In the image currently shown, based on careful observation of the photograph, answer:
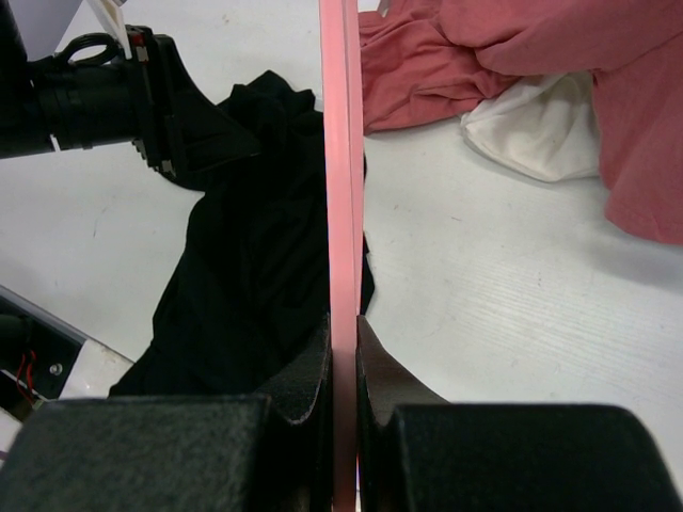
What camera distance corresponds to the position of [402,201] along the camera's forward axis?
0.44 m

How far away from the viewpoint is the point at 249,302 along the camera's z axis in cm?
38.3

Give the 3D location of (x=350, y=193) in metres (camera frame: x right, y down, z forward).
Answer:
(0.000, -0.018, 0.110)

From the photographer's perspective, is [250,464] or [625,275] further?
[625,275]

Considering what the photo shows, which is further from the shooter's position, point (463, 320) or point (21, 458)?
point (463, 320)

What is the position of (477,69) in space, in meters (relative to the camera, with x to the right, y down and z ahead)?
(0.133, -0.201, 0.435)

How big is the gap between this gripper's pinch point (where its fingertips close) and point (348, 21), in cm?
9.2

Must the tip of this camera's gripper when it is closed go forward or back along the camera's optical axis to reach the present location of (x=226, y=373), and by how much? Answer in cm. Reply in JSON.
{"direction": "forward", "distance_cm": 21.7}

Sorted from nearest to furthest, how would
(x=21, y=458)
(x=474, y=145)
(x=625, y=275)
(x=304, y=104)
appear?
1. (x=21, y=458)
2. (x=625, y=275)
3. (x=474, y=145)
4. (x=304, y=104)

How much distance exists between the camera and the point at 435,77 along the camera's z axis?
17.51 inches

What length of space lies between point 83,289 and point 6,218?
0.667 ft

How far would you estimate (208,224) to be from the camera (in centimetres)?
41.4

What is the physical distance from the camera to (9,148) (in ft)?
0.91

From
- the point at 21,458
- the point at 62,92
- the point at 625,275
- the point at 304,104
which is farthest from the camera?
the point at 304,104

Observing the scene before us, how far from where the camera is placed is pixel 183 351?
382mm

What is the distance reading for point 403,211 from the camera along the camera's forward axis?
0.44 metres

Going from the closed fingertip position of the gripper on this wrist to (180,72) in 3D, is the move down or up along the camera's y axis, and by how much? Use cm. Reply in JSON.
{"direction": "up", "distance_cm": 15.6}

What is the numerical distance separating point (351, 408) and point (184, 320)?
322 millimetres

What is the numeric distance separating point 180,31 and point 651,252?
2.125 feet

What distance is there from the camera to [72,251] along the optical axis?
1.819 ft

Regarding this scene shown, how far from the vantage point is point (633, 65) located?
10.78 inches

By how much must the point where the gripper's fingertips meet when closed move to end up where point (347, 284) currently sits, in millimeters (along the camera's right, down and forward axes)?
(1, -12, -39)

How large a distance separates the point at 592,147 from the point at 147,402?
425mm

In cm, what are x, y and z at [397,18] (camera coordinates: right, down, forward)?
(5.3, -27.1, 46.3)

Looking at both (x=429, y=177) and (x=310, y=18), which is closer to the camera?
(x=429, y=177)

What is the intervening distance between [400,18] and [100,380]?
1.743 ft

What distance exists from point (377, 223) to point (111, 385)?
0.35 metres
